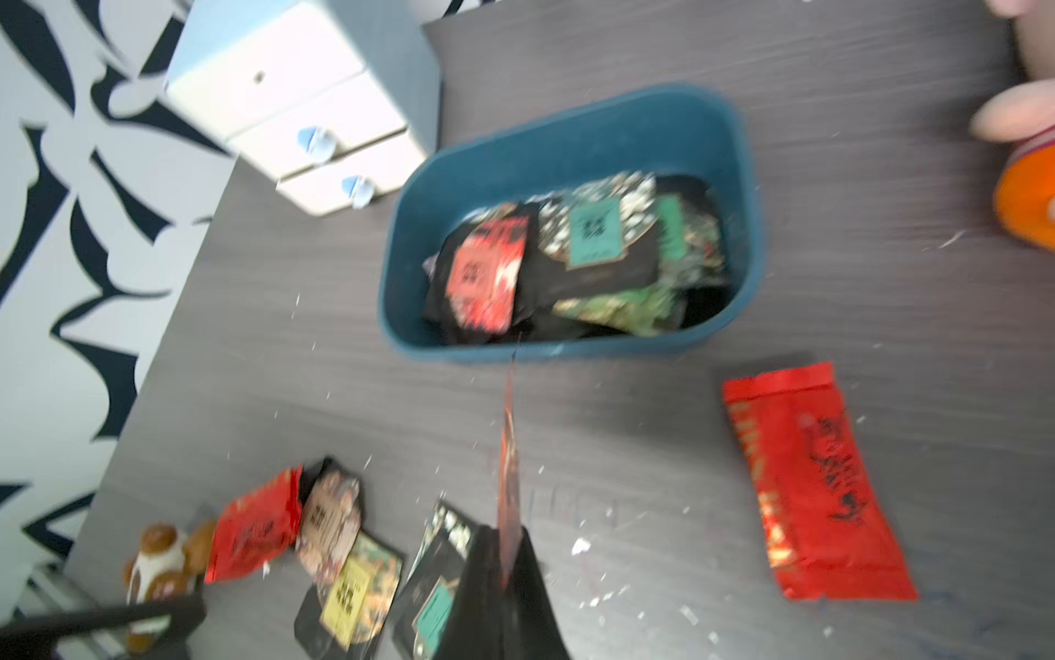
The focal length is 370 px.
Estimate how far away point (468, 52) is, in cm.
43.5
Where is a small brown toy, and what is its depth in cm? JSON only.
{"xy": [162, 571], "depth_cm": 32.1}
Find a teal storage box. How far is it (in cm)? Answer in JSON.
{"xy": [672, 129], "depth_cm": 24.9}
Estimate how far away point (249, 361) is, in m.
0.418
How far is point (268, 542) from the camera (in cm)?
29.6
